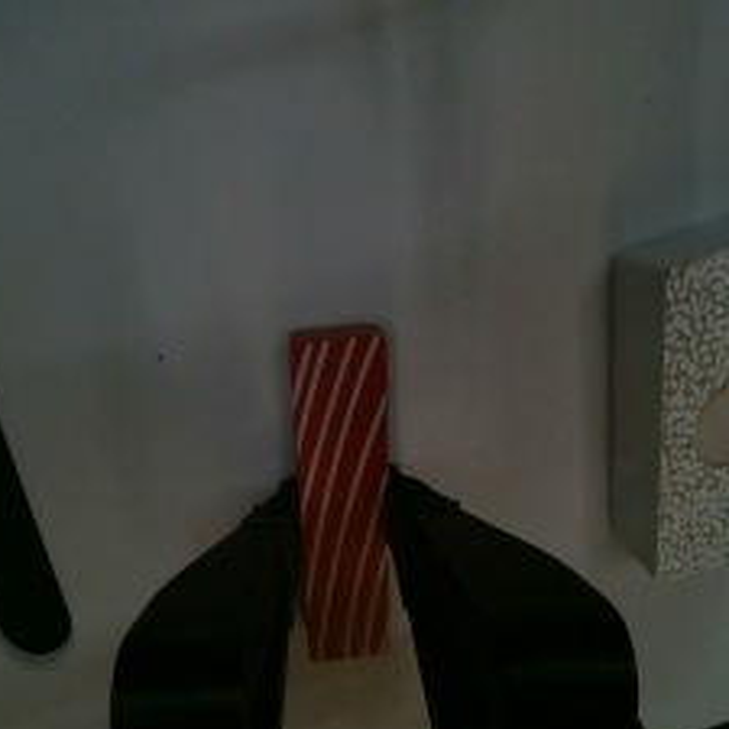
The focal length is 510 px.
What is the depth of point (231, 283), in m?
0.128
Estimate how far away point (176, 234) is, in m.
0.124
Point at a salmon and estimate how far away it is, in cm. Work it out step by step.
Position in the image: (345, 487)
Edge pixels: (302, 492), (383, 492)
Size in pixels = 383 - 302 = 81 px
Actual size: about 2.0 cm
Distance = focal length * actual size / size in pixels = 510 * 2.0 / 81 = 12.6 cm
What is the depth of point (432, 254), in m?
0.129
